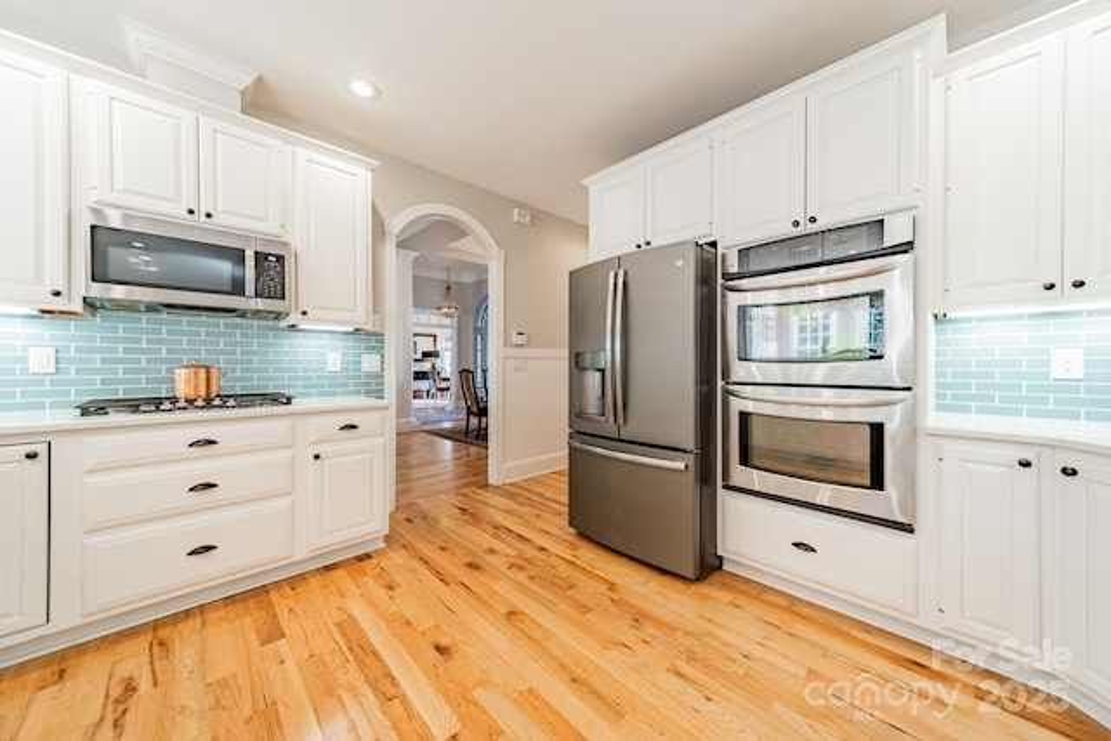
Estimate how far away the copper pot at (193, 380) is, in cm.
215.8
